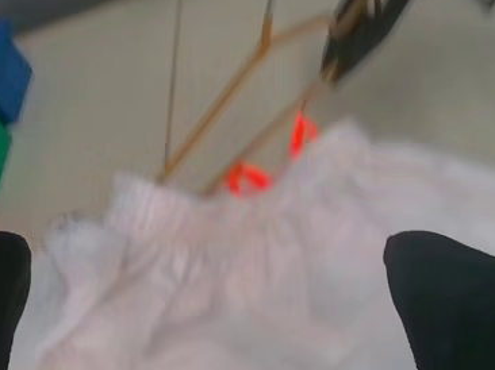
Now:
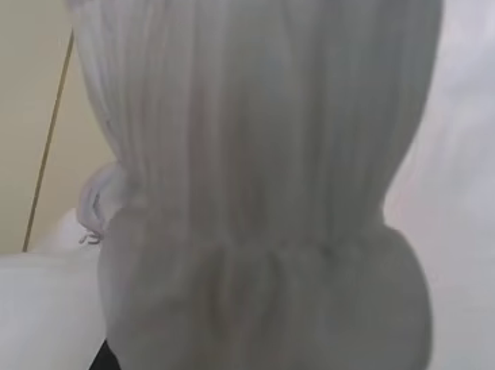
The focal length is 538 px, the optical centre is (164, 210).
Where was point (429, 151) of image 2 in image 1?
hidden
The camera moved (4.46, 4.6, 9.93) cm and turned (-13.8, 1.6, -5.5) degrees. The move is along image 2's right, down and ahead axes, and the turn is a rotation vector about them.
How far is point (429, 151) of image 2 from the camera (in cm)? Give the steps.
Same point in image 1: hidden, so can't triangulate
Depth by eye ≈ 20.1 cm
